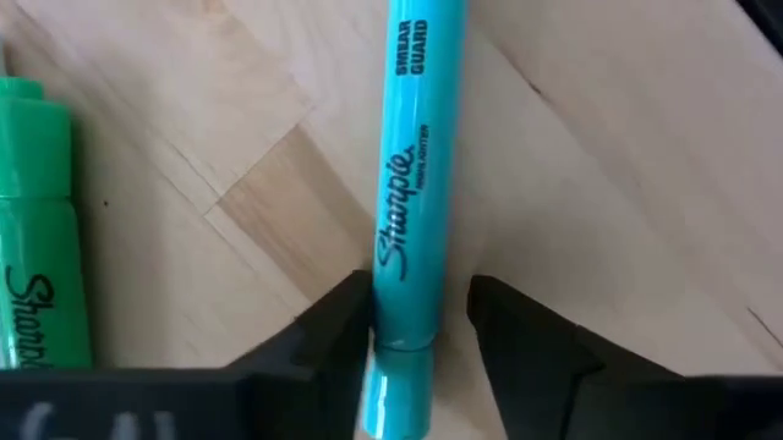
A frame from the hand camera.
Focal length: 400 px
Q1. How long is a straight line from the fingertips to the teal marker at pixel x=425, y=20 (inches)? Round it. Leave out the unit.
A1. 3

